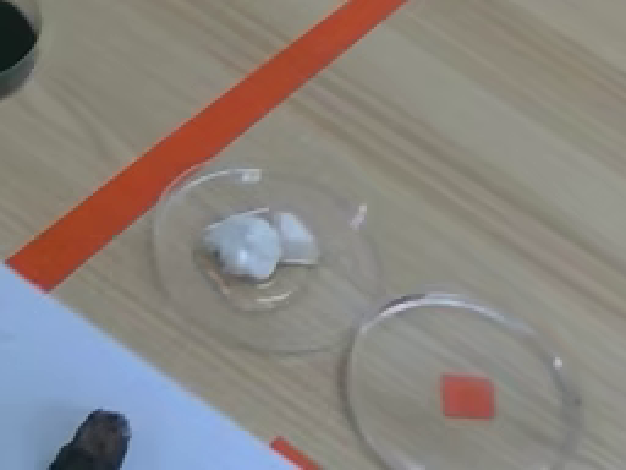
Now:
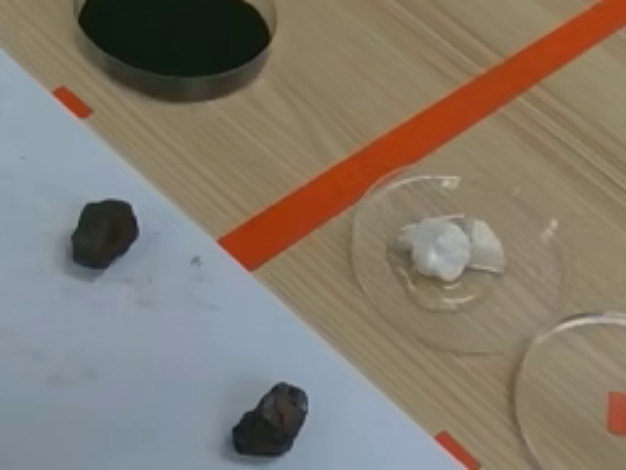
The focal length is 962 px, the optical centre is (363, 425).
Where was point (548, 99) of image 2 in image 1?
[340, 82]
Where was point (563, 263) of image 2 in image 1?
[377, 248]
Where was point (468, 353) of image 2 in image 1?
[292, 353]
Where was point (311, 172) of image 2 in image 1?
[100, 178]
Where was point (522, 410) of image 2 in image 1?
[355, 405]
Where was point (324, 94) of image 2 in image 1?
[103, 93]
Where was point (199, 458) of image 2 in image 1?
out of view
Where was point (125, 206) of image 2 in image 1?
out of view
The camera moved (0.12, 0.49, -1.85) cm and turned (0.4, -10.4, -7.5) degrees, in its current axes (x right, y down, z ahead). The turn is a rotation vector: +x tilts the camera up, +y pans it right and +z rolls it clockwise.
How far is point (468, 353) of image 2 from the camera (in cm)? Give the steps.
Match in image 1: (292, 353)
Lens distortion: small
Without the rotation = (292, 353) rotated by (-0.4, 10.4, 7.5) degrees = (476, 362)
Disparity in y = 362 - 353 = 9 px, too small to triangulate
Estimated depth ≈ 37.4 cm
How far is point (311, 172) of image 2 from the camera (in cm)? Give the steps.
Match in image 1: (100, 178)
Lens distortion: small
Without the rotation = (100, 178) rotated by (-0.4, 10.4, 7.5) degrees = (313, 172)
Disparity in x = 313 - 311 = 2 px, too small to triangulate
Estimated depth ≈ 40.6 cm
